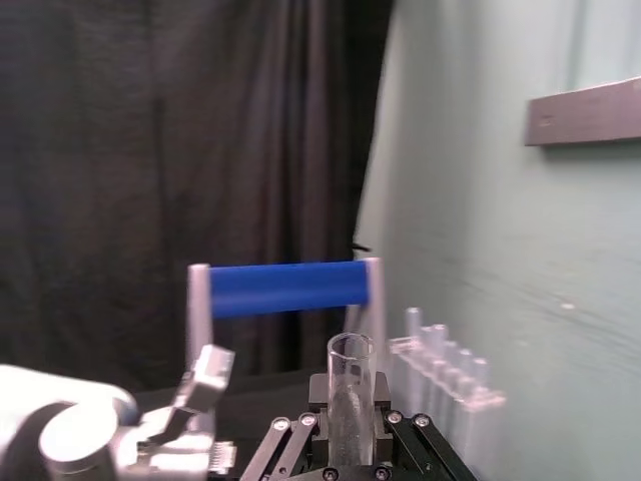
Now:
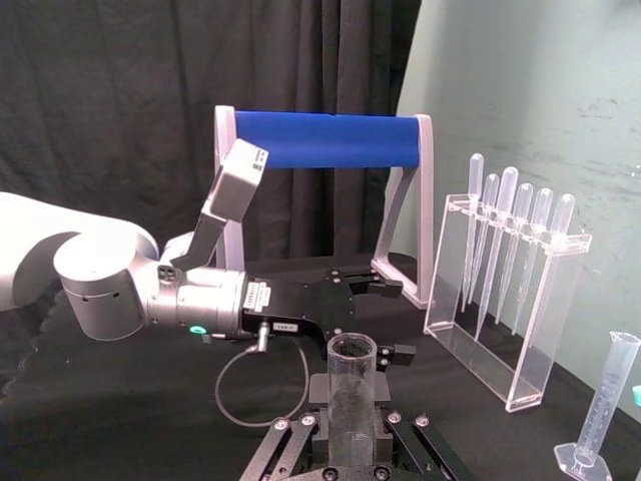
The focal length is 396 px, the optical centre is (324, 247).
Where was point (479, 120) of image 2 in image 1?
[430, 234]
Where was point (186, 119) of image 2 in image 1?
[165, 231]
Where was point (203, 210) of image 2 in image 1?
[179, 408]
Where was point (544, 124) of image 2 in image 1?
[483, 246]
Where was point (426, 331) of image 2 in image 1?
hidden
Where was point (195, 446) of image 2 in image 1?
out of view
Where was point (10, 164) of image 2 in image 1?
out of view
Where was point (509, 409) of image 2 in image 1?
out of view
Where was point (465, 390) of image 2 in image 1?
out of view
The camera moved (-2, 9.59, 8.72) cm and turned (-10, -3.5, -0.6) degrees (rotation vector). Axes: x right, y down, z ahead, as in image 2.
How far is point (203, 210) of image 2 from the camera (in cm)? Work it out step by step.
Same point in image 1: (179, 408)
Lens distortion: small
Without the rotation = (179, 408) rotated by (10, 3.5, 0.6) degrees = (211, 329)
Shift in y = 329 - 210 = 119 px
Pixels from centre = 329 - 247 = 82 px
Depth = (focal length * move down - pixels from centre * move ahead) / shift = (396 * 9.59 - 82 * 8.72) / 119 = (3797.64 - 715.04) / 119 = 3082.6 / 119 = 25.9 cm
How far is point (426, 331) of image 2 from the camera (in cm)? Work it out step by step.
Same point in image 1: hidden, so can't triangulate
Depth: about 54.5 cm
